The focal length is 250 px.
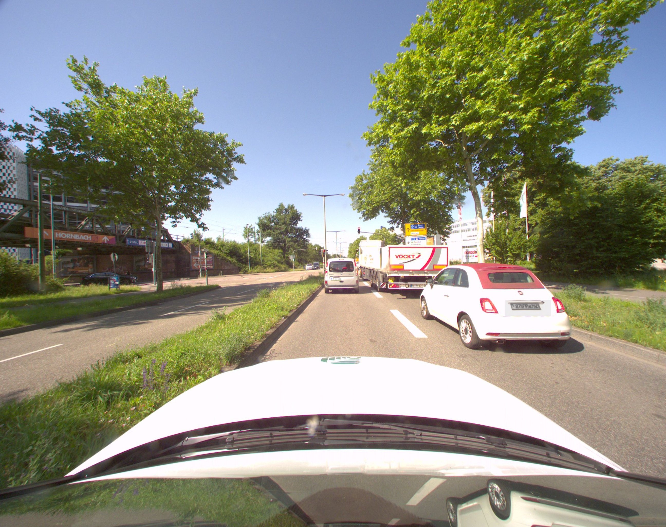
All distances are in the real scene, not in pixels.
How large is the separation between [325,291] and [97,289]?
18857 millimetres

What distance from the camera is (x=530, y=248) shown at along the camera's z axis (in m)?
20.8

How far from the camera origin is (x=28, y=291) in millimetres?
16556

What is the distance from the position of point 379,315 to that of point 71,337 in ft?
26.3

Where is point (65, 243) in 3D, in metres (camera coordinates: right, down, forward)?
(-29.91, -2.04, 27.40)

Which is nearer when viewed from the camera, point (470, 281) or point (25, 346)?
point (470, 281)

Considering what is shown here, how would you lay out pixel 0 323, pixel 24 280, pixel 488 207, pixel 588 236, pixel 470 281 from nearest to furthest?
pixel 470 281 < pixel 0 323 < pixel 588 236 < pixel 488 207 < pixel 24 280

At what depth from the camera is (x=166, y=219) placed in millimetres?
19329

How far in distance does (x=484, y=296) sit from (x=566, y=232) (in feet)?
45.5

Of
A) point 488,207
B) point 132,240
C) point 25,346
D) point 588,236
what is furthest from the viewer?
point 132,240

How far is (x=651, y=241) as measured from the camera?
11.8 m

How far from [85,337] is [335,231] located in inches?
2467

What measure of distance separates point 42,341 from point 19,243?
36.3 m

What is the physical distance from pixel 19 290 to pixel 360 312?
23.2 m

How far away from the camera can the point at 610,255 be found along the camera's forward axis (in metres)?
12.7

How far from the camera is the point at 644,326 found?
453 cm

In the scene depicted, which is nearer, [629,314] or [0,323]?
[629,314]

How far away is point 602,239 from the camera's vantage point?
13283 millimetres

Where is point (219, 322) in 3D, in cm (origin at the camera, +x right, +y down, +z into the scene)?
(-271, 137, 573)

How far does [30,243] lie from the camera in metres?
28.0

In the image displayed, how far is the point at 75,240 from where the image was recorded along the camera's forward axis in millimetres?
28116

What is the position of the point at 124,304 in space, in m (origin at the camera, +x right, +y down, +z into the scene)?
(-9.64, 1.89, 11.28)

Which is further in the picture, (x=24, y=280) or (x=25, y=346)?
(x=24, y=280)
